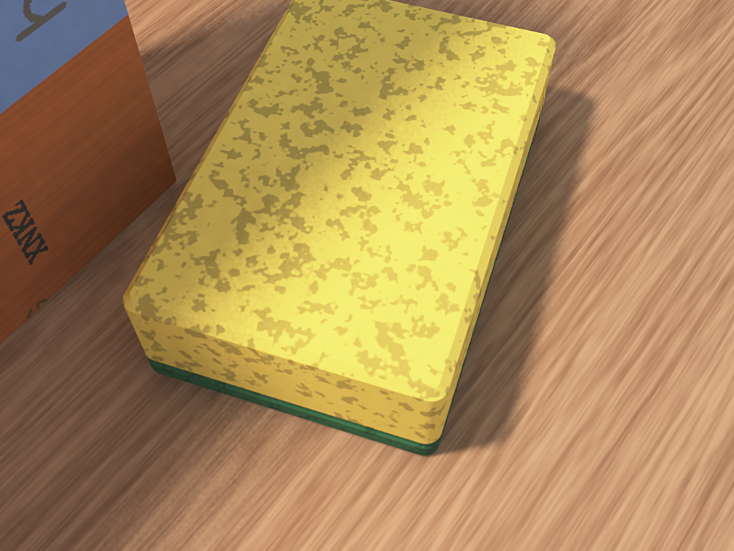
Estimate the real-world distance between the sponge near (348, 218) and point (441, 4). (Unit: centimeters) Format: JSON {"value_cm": 11.9}
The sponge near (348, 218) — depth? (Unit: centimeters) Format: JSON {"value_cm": 20.2}
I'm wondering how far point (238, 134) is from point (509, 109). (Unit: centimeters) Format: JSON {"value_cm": 6.7}
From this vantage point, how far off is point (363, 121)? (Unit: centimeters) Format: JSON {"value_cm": 21.8}
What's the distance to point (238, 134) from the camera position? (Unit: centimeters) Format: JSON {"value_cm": 21.6}
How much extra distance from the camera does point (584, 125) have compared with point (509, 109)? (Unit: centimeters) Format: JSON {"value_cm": 4.0}
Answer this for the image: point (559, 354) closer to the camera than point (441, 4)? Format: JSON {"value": true}
